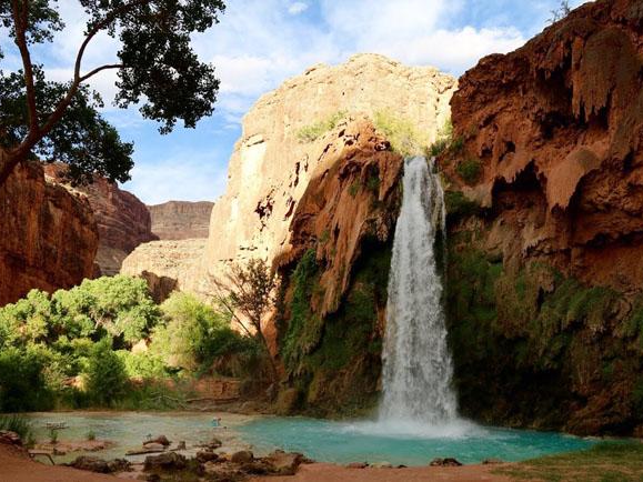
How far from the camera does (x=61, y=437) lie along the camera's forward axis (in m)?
15.2

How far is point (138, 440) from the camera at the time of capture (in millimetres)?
14823

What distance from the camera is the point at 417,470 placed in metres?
9.05

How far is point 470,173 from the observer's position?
2586cm

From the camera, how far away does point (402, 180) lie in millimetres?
26436

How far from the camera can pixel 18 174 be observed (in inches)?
1891

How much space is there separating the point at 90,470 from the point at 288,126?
54286 mm

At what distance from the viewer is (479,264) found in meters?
23.5

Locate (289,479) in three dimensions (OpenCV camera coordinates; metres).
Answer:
(-0.50, 3.68, 8.44)

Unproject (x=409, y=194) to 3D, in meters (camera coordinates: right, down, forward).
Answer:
(4.14, -2.18, 25.93)

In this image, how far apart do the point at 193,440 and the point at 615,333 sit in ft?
44.7

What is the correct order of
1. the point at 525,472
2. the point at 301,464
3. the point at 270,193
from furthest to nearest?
the point at 270,193 → the point at 301,464 → the point at 525,472

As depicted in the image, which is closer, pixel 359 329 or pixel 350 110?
pixel 359 329

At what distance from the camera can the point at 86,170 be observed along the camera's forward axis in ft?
46.8

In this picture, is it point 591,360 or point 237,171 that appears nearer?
point 591,360

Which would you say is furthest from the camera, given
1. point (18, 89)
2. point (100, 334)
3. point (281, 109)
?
point (281, 109)

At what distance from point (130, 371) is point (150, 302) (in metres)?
11.8

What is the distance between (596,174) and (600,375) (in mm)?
6796

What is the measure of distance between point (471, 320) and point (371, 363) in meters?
4.93

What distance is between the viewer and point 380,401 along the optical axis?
23056mm

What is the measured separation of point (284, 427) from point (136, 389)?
14.8 metres

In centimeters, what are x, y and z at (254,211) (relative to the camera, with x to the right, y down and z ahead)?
(-691, -306, 5647)

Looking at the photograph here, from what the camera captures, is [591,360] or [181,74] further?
[591,360]
